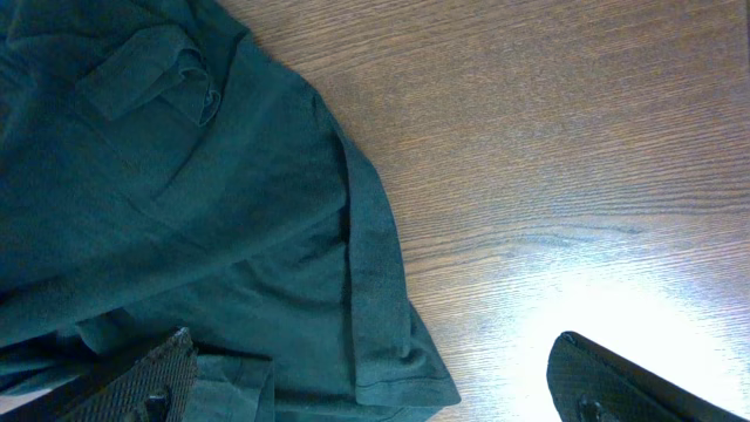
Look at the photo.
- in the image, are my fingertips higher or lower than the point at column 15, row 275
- lower
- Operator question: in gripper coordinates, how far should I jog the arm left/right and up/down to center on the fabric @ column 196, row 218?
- left: 15.1 cm and down: 7.0 cm
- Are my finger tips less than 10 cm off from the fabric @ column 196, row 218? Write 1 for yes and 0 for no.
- 0
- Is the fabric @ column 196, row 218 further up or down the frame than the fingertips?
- up
